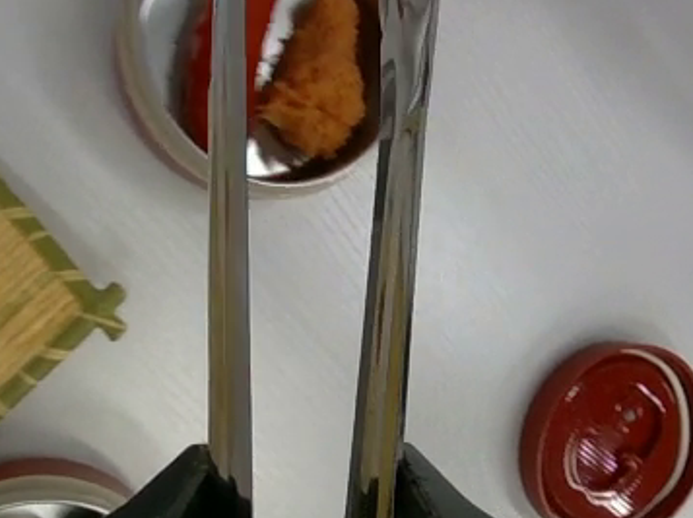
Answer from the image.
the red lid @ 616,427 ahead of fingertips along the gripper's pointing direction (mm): 169
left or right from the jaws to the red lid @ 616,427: right
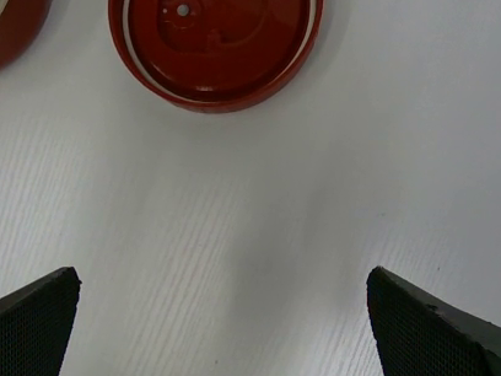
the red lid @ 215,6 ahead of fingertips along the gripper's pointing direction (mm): 179
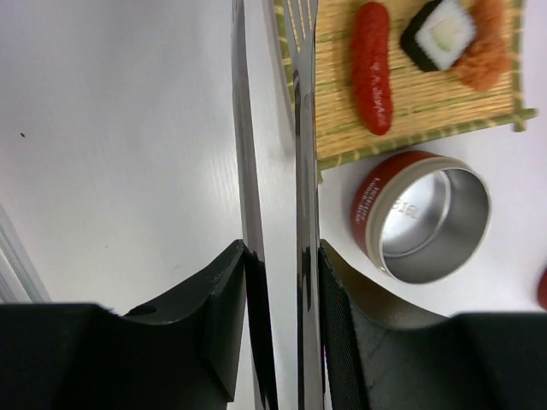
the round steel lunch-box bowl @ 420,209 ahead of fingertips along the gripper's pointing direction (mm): 129
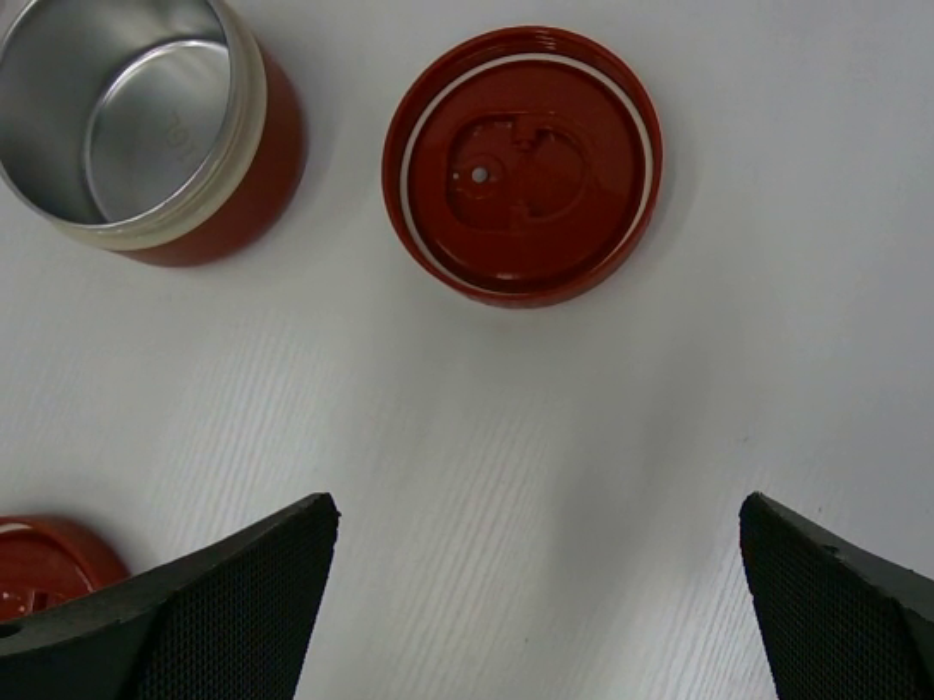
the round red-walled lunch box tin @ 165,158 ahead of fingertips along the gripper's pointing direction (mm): 213
